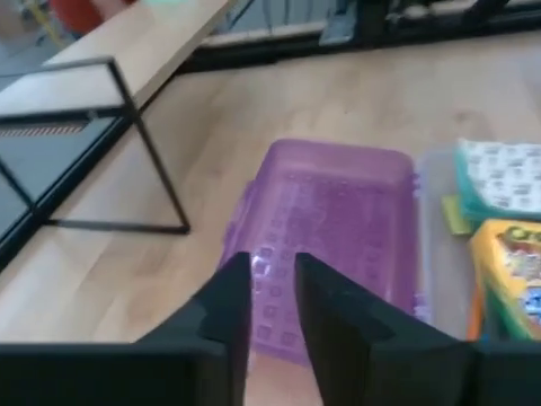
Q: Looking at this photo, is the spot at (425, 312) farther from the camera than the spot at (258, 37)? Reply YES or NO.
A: NO
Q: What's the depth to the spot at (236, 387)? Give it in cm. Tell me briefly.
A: 7 cm or so.
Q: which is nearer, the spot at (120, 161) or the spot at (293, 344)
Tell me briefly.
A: The spot at (293, 344) sits closer.
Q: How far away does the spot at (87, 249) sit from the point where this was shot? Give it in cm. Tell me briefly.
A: About 37 cm.
